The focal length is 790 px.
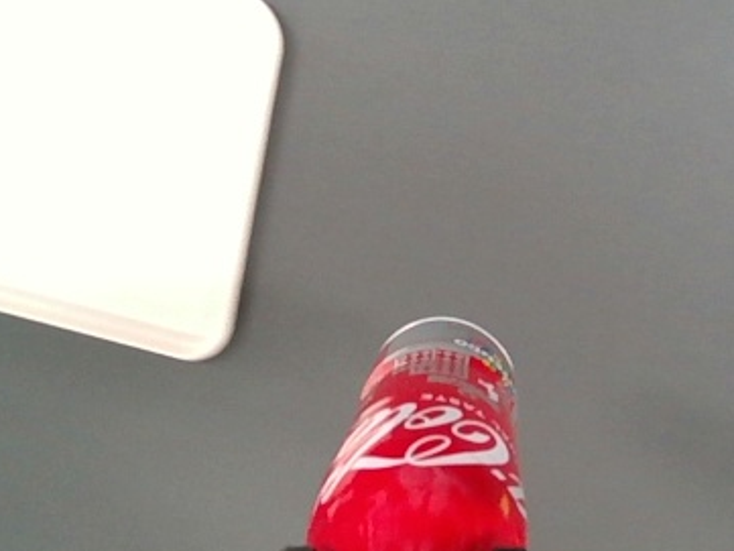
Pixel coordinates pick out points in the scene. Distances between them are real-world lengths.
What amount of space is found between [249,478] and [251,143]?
0.26 meters

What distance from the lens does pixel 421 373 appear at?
0.731ft

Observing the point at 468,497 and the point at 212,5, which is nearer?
the point at 468,497

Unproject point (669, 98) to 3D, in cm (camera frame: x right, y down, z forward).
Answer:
(20.4, -11.9, 51.7)

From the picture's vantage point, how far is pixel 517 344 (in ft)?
1.86

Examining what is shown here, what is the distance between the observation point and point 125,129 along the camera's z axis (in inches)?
22.84

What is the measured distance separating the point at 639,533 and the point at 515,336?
0.19m

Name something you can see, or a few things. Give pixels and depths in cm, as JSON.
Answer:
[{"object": "glossy plastic coke bottle", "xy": [417, 515], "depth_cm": 15.3}]

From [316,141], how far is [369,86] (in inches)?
2.09

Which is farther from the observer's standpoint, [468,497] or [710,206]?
[710,206]

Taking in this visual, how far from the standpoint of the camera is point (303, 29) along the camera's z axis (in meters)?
0.55

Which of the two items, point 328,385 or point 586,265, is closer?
point 586,265

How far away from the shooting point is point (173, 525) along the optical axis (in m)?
0.64

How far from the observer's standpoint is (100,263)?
23.77 inches

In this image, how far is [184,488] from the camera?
0.64m

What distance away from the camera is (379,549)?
5.79 inches

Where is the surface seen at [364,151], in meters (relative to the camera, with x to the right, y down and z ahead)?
(0.000, -0.086, 0.558)

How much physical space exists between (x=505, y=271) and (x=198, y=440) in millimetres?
274
